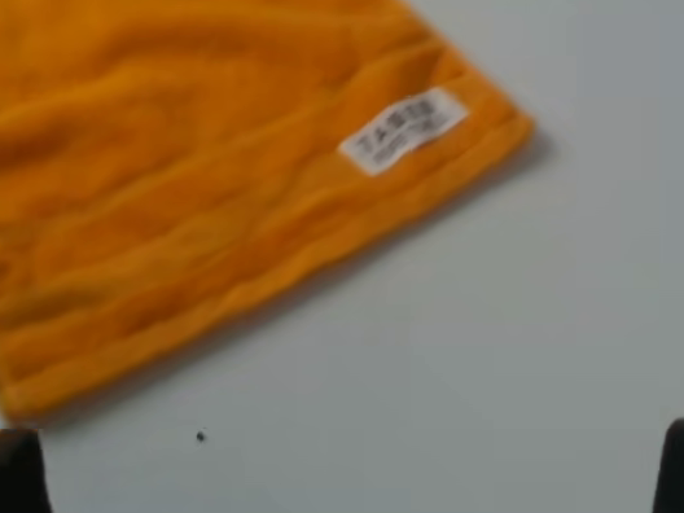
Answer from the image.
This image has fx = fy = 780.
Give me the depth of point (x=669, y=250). ~42.2cm
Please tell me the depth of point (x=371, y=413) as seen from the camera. ~37.0cm
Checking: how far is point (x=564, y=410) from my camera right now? ~37.7cm
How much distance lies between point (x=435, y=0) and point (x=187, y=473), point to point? ~33.1cm
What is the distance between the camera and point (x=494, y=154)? ~44.2cm
